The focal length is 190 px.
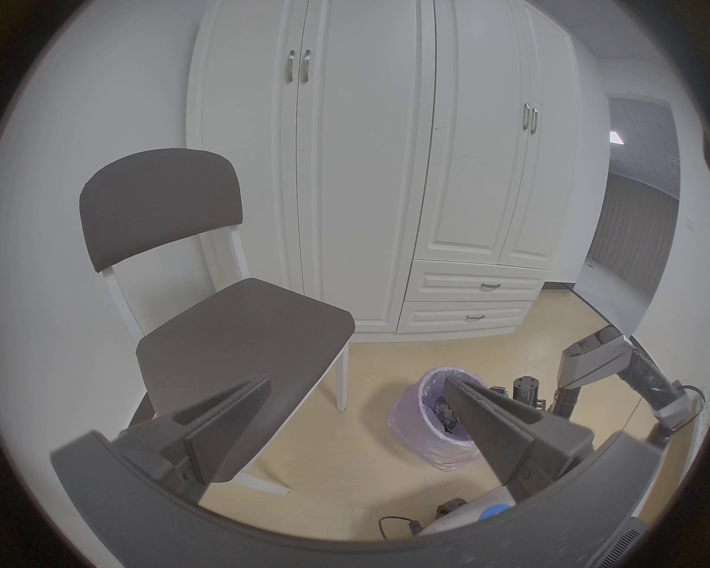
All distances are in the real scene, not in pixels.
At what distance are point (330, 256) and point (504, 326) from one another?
1.032 meters

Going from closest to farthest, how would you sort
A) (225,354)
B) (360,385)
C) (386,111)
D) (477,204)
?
(225,354) → (386,111) → (477,204) → (360,385)

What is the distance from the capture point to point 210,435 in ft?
0.154

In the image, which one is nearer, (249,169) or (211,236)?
(249,169)

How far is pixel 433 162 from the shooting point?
506 millimetres

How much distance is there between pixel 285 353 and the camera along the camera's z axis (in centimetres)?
30.5

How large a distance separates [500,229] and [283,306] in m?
0.806

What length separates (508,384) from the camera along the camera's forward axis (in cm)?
67.0

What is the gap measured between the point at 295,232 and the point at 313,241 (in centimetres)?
6.7

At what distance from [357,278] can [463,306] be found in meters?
0.508

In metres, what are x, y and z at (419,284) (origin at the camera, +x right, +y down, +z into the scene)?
(0.257, -0.002, 0.729)

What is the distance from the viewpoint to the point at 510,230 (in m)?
0.624

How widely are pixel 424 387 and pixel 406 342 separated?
45.1 cm

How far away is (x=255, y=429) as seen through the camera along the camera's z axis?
0.624ft

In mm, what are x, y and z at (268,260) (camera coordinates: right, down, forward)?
(-314, -88, 659)

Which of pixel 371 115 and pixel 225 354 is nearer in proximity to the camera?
pixel 225 354

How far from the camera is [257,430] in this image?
19.0cm

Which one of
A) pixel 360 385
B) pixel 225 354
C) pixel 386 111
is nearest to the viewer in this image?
pixel 225 354

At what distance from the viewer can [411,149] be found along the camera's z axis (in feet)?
1.598

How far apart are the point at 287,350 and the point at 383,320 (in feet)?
1.880

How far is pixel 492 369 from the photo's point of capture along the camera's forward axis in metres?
0.749

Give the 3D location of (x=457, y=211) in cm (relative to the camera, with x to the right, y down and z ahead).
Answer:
(35.7, -25.3, 58.8)

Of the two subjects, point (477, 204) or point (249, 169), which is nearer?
point (249, 169)
